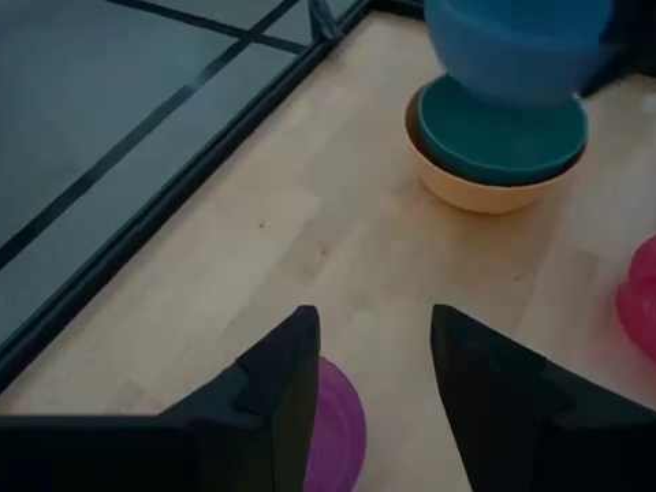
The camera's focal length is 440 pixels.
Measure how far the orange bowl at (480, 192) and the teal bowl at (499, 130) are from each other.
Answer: Roughly 7cm.
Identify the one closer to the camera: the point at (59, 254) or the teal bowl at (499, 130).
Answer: Pretty sure it's the teal bowl at (499, 130).
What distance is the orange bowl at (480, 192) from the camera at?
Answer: Around 38cm.
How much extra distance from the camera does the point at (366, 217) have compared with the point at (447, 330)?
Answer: 35cm.
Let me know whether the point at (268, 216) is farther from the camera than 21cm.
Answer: Yes
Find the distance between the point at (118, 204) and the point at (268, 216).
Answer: It comes to 113cm.
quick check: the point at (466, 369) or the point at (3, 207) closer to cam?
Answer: Closer: the point at (466, 369)
